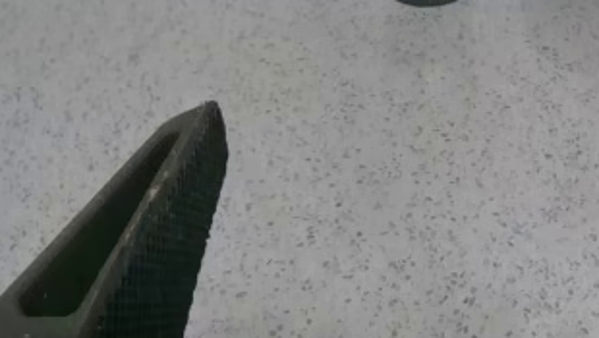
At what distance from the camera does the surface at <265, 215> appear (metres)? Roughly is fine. 0.35 m
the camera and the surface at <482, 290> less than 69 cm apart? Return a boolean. true
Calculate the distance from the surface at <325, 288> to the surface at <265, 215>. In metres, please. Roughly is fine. 0.06 m
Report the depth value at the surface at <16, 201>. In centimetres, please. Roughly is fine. 39 cm
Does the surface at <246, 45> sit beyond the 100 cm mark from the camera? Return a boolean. false
